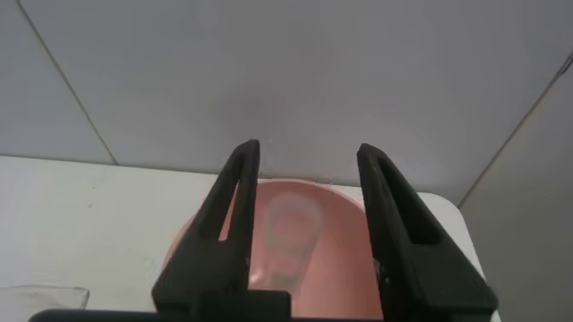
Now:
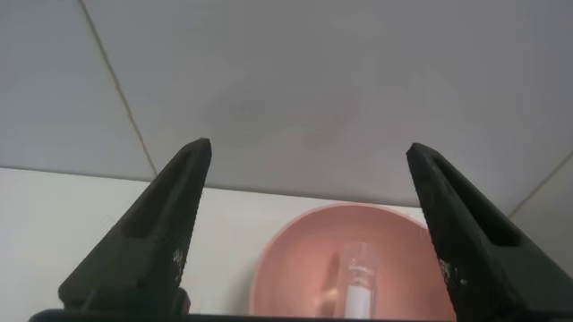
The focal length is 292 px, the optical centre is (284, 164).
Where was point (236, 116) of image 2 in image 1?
[175, 95]
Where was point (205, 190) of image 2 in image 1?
[158, 172]
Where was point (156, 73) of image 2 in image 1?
[88, 52]
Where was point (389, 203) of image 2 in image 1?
[345, 183]
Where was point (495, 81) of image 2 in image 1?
[422, 52]
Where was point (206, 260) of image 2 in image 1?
[149, 239]
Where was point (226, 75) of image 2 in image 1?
[156, 52]
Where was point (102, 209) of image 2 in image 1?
[54, 191]
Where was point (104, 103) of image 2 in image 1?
[45, 84]
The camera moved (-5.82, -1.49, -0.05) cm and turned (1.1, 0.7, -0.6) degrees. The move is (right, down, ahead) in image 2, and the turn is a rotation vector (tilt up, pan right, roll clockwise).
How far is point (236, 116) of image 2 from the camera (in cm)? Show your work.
Same point in image 1: (175, 95)
Lens distortion: small
With the camera's turn undone = (175, 95) rotated by (-1.1, -0.7, 0.6) degrees = (172, 99)
Parallax in x = 172 - 236 = -64 px
Pixels from centre = 172 - 284 = -112 px
Depth = (focal length * move right - pixels from centre * move ahead) / parallax = (292 * (-5.82) - (-112) * (-0.05)) / (-64) = (-1699.44 - 5.6) / (-64) = -1705.04 / (-64) = 26.6 cm
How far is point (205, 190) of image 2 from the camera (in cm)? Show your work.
Same point in image 1: (158, 172)
Lens distortion: small
With the camera's turn undone = (158, 172) rotated by (-1.1, -0.7, 0.6) degrees = (154, 176)
Parallax in x = 154 - 205 = -51 px
Pixels from centre = 154 - 284 = -130 px
Depth = (focal length * move right - pixels from centre * move ahead) / parallax = (292 * (-5.82) - (-130) * (-0.05)) / (-51) = (-1699.44 - 6.5) / (-51) = -1705.94 / (-51) = 33.4 cm
